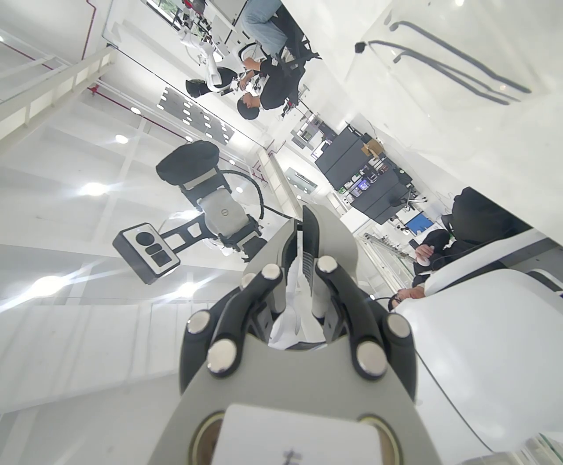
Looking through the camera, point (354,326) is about 7 centimeters away.
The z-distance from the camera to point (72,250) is 340 centimeters.
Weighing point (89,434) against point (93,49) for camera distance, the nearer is point (89,434).
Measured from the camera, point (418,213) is 489 centimeters away.
